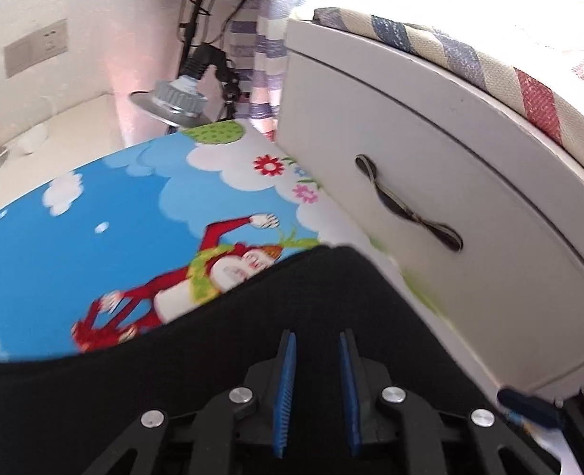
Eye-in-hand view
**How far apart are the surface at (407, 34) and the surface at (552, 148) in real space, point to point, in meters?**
0.154 meters

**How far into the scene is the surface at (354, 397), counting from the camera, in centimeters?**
7.7 centimeters

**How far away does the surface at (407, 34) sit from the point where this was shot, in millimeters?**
199 millimeters

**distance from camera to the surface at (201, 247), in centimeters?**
24.2 centimeters

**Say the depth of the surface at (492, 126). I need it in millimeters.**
153 millimeters

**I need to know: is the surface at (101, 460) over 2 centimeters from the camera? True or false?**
true

